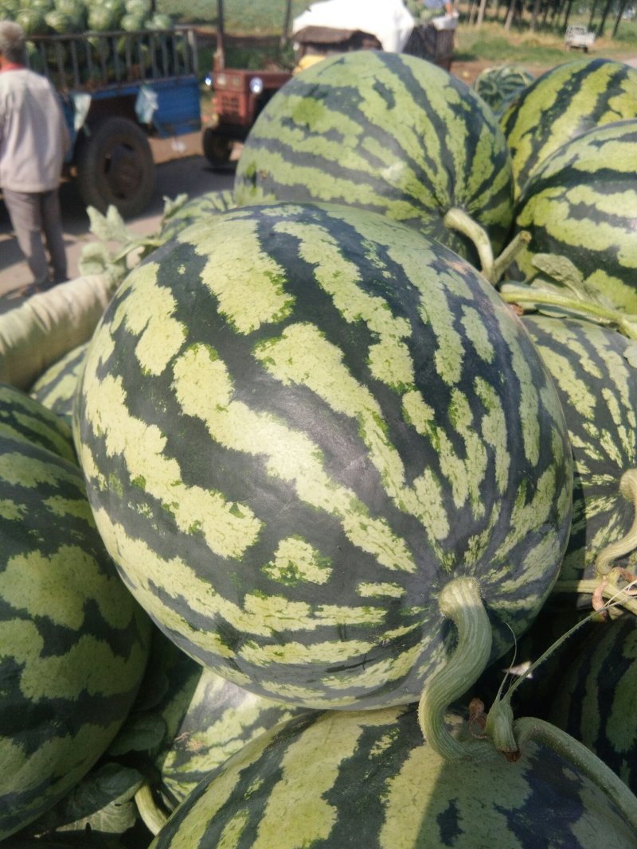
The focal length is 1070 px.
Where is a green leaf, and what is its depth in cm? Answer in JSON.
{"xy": [95, 803], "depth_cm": 64.2}
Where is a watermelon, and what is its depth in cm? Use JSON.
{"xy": [322, 451], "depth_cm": 51.7}
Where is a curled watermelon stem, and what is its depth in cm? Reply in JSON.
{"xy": [457, 670], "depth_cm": 50.3}
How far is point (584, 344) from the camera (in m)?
0.698
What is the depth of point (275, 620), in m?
0.525
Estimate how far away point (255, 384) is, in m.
0.529
